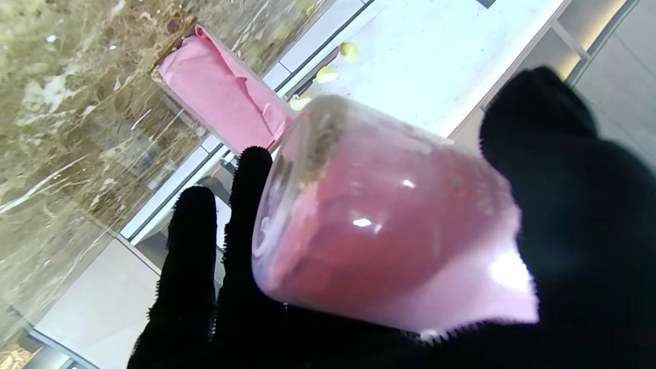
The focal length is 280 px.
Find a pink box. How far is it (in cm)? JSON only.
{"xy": [225, 104], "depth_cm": 21.2}
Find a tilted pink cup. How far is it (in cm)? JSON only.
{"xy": [379, 226], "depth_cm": 6.9}
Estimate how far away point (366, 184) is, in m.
0.068
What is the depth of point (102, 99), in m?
0.189
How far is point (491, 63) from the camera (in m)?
0.644
